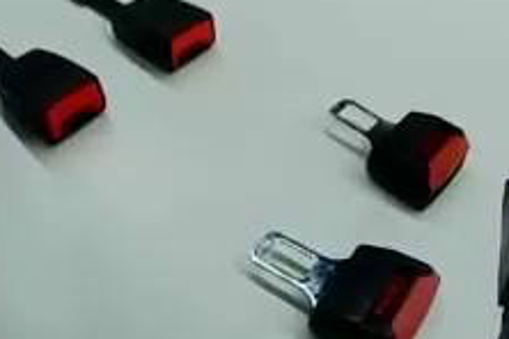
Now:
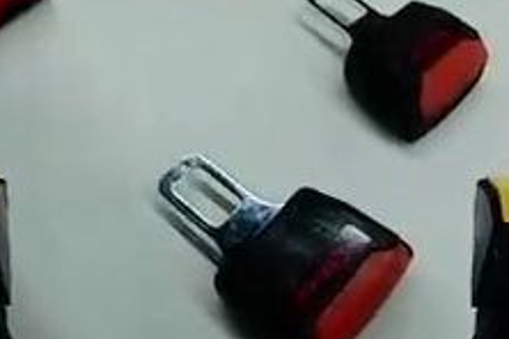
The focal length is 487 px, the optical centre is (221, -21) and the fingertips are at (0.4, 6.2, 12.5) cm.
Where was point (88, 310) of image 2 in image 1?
out of view
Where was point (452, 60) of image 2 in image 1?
[447, 151]
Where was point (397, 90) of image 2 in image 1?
[412, 173]
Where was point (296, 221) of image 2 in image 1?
[361, 267]
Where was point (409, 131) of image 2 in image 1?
[419, 203]
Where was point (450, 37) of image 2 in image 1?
[444, 135]
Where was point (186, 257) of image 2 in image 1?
[274, 306]
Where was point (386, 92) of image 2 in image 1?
[402, 176]
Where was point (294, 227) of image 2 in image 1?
[367, 268]
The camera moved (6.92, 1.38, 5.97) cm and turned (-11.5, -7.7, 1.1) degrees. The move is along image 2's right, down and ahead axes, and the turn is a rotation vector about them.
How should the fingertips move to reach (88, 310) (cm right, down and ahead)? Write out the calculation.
Match in image 1: out of view, so can't triangulate
Estimated depth ~ 14.1 cm
Right of the camera ~ -4.8 cm
Down from the camera ~ 12.0 cm
From the fingertips = (right, down, depth) - fingertips = (-4.8, 12.0, 14.1) - (0.4, 6.2, 12.5) = (-5.2, 5.8, 1.6) cm
If I closed now, would that point be between the fingertips? no
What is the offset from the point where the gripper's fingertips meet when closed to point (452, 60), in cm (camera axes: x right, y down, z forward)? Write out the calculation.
Match in image 1: (447, 151)
Lens distortion: too large to triangulate
Estimated depth ~ 17.8 cm
Right of the camera ~ 9.3 cm
Down from the camera ~ 3.3 cm
From the fingertips = (right, down, depth) - fingertips = (9.3, 3.3, 17.8) - (0.4, 6.2, 12.5) = (8.9, -2.9, 5.3) cm
If I closed now, would that point be between the fingertips? no
